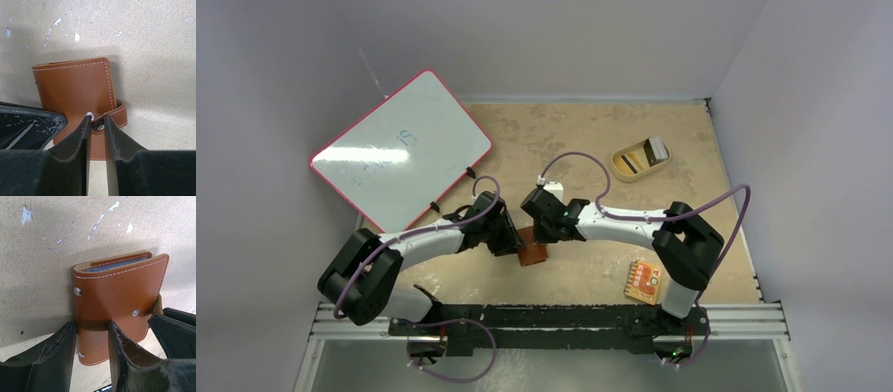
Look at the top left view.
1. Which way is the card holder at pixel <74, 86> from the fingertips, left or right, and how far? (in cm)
left 2.0 cm
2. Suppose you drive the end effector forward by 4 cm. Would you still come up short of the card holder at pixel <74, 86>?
nope
